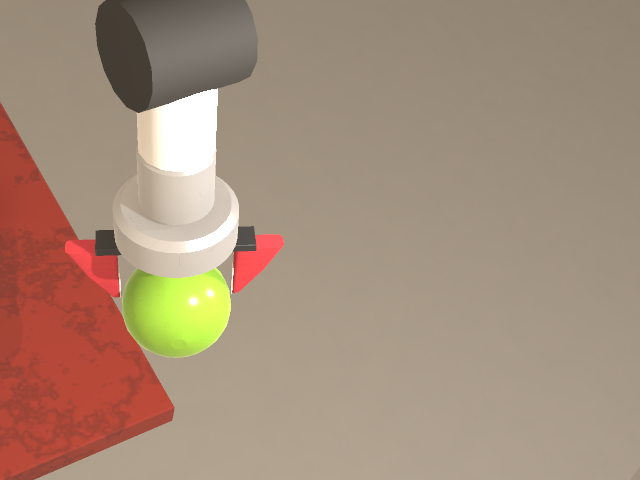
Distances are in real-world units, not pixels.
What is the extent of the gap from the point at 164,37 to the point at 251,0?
7.660ft

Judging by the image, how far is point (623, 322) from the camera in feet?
7.188

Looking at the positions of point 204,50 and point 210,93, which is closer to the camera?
point 204,50

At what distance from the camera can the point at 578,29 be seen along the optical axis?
2.974 meters

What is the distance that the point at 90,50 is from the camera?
2406mm

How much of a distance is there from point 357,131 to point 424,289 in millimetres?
519

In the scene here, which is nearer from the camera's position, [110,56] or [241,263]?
[110,56]

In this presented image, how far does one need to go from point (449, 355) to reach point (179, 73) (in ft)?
5.367

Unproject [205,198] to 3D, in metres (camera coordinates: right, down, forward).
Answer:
(-0.067, -0.024, 0.540)

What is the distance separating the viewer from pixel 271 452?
1.775 metres

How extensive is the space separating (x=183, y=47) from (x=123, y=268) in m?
1.577

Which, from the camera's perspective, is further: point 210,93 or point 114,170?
point 114,170

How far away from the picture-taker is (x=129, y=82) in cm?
46.7

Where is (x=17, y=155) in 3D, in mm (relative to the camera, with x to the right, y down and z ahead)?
(-358, -100, 1098)

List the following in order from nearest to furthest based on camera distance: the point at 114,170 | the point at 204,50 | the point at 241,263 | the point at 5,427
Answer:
the point at 204,50 < the point at 241,263 < the point at 5,427 < the point at 114,170

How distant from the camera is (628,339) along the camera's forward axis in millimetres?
2159

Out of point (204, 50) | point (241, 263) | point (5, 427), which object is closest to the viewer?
point (204, 50)

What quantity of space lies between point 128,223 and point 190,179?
0.171 ft

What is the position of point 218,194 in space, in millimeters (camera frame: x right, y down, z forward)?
(-62, -28, 569)

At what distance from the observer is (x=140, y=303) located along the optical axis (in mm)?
591

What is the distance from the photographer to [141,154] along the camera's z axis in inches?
20.40

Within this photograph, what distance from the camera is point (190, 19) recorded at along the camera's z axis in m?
0.453

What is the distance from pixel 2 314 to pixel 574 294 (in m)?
1.570
